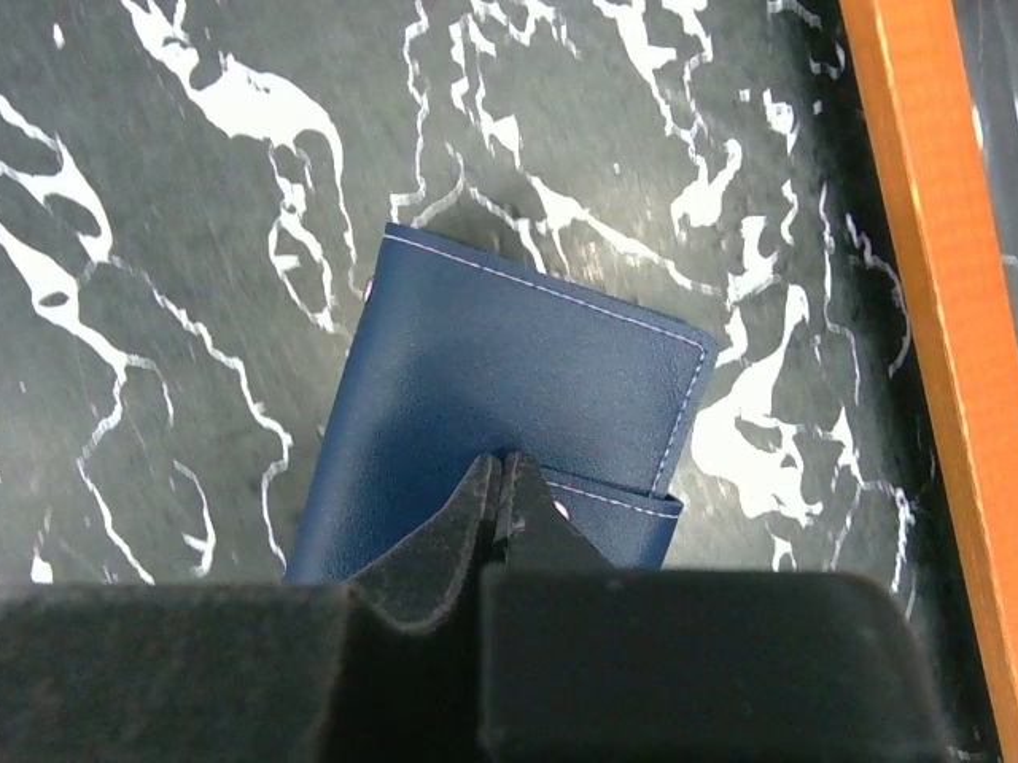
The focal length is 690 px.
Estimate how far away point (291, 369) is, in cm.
16.1
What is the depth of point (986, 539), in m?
0.152
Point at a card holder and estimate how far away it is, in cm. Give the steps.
Location: (506, 361)
Edges: (335, 400), (665, 489)
Apparent span = √((665 - 335)² + (489 - 400)²) = 342 px
True span ≈ 7.8 cm
Distance = focal length × true span / apparent span = 690 × 7.8 / 342 = 15.7 cm
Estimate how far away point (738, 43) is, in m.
0.158
